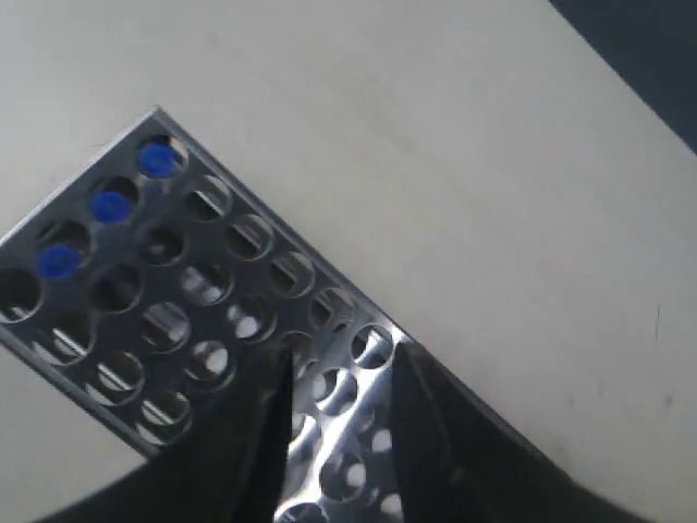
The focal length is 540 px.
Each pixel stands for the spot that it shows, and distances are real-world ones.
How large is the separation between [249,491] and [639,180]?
1.379 feet

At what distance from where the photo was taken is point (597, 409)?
375 millimetres

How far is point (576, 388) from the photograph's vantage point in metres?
0.372

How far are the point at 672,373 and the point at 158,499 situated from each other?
42.9 centimetres

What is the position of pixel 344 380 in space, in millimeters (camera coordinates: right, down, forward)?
(-1, 64, 245)

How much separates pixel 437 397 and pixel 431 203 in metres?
0.272

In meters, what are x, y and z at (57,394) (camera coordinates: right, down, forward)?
(-0.151, 0.081, 0.282)

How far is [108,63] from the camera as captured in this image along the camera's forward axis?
30.0 centimetres

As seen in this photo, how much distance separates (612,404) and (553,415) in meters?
0.048

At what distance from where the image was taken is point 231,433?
0.079 m

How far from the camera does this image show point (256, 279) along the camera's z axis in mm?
239

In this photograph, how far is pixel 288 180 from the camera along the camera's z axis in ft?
1.070

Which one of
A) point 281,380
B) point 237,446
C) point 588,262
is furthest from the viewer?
point 588,262

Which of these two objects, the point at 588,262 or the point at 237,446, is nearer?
the point at 237,446

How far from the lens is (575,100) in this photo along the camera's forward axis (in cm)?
40.0

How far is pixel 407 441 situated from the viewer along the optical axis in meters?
0.100

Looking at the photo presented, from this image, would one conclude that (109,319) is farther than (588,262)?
No

